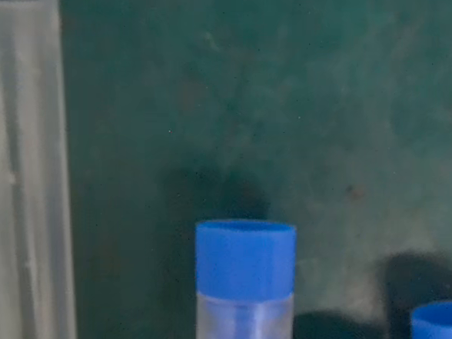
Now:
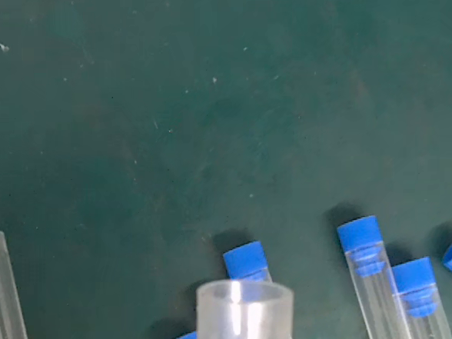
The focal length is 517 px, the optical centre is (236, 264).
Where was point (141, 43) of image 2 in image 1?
out of view
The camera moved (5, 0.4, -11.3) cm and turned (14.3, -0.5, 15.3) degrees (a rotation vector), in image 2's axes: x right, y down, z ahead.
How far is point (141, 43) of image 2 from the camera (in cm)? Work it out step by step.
Match in image 1: out of view, so can't triangulate
Estimated depth ≈ 20.4 cm
